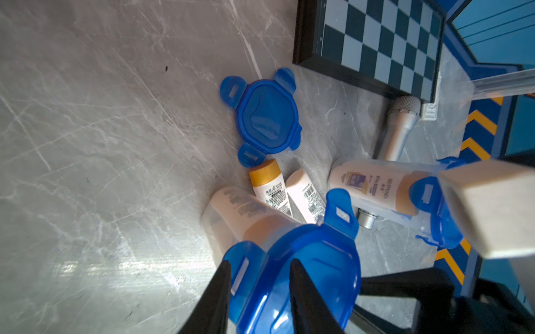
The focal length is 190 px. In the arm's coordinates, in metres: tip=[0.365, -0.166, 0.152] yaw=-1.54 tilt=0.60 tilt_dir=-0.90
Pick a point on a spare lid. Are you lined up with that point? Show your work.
Spare lid: pixel (266, 115)
Where the gripper would land if it went straight down: (261, 270)
Error right in the image ~ 0.078 m
Error up in the image ~ 0.090 m
Image right, in the arm's axes = (cos(yaw), sin(yaw)) = (cos(-1.54), sin(-1.54)) = (0.031, -1.000)
Image up, in the arm's axes = (-sin(yaw), cos(yaw)) = (1.000, 0.031)
Move = error right * image right + error up * image up = 0.078 * (0.031, -1.000) + 0.090 * (1.000, 0.031) = (0.092, -0.075) m
Target = tip + move = (0.365, -0.166) + (0.092, -0.075) = (0.457, -0.241) m
Distance to move = sqrt(0.092**2 + (-0.075)**2) = 0.119 m
Lined up (within 0.02 m)? 0.119 >= 0.02, so no
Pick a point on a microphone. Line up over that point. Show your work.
Microphone: pixel (399, 130)
Where the gripper would land if it went straight down: (261, 270)
Error right in the image ~ 0.335 m
Error up in the image ~ 0.077 m
Image right, in the arm's axes = (cos(yaw), sin(yaw)) = (cos(-1.54), sin(-1.54)) = (0.031, -1.000)
Image up, in the arm's axes = (-sin(yaw), cos(yaw)) = (1.000, 0.031)
Move = error right * image right + error up * image up = 0.335 * (0.031, -1.000) + 0.077 * (1.000, 0.031) = (0.087, -0.333) m
Target = tip + move = (0.365, -0.166) + (0.087, -0.333) = (0.452, -0.499) m
Distance to move = sqrt(0.087**2 + (-0.333)**2) = 0.344 m
Already lined up (within 0.02 m)? 0.344 >= 0.02, so no
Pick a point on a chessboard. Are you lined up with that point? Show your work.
Chessboard: pixel (381, 43)
Where the gripper would land if it went straight down: (261, 270)
Error right in the image ~ 0.255 m
Error up in the image ~ 0.194 m
Image right, in the arm's axes = (cos(yaw), sin(yaw)) = (cos(-1.54), sin(-1.54)) = (0.031, -1.000)
Image up, in the arm's axes = (-sin(yaw), cos(yaw)) = (1.000, 0.031)
Move = error right * image right + error up * image up = 0.255 * (0.031, -1.000) + 0.194 * (1.000, 0.031) = (0.202, -0.249) m
Target = tip + move = (0.365, -0.166) + (0.202, -0.249) = (0.567, -0.415) m
Distance to move = sqrt(0.202**2 + (-0.249)**2) = 0.321 m
Lined up (within 0.02 m)? 0.321 >= 0.02, so no
